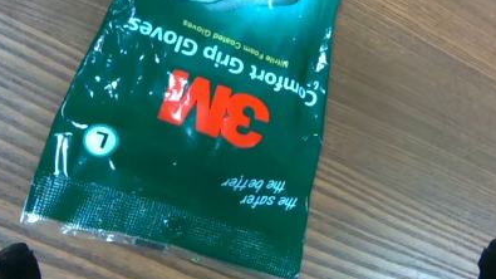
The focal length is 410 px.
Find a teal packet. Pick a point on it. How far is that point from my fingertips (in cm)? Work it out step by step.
Where the fingertips would meet: at (264, 265), depth ≈ 9.5 cm
Teal packet: at (182, 152), depth ≈ 21.0 cm
Forward = object depth - fingertip depth = 21.0 - 9.5 = 11.5 cm
Right of the fingertips ≈ -4.3 cm
Down from the fingertips ≈ -1.8 cm
Straight-line distance = √(forward² + right² + down²) = √(11.5² + (-4.3)² + (-1.8)²) = 12.4 cm
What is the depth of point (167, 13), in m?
0.22
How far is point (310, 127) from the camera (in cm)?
23.8
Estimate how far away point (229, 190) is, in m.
0.21
